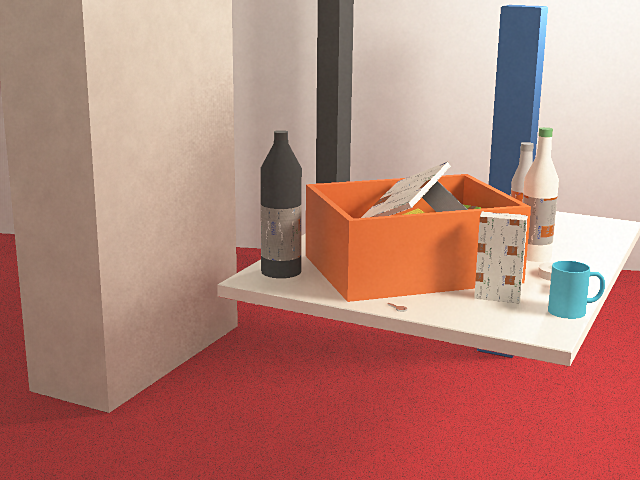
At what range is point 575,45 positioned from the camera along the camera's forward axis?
4.09 m

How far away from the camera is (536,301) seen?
6.107 ft

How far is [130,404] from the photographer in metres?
3.03

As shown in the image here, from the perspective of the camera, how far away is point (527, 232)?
6.319ft

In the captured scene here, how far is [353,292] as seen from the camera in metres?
1.84

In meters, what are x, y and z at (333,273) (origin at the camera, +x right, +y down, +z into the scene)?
(0.028, 0.070, 1.922)

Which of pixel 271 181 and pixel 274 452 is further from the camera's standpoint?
pixel 274 452

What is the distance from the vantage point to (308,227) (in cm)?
207.6

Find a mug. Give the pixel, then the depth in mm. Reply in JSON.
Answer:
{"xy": [571, 289], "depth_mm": 1758}

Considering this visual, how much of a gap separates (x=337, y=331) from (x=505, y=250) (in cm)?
185.7

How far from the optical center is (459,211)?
186.9 cm

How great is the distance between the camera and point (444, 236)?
1.87 metres

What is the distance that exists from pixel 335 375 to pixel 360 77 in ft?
5.29

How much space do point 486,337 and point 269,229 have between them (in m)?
0.53

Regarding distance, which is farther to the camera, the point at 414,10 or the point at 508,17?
the point at 414,10

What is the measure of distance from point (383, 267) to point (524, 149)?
0.59 m

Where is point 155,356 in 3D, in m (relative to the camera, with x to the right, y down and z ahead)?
(-0.567, 0.401, 3.161)
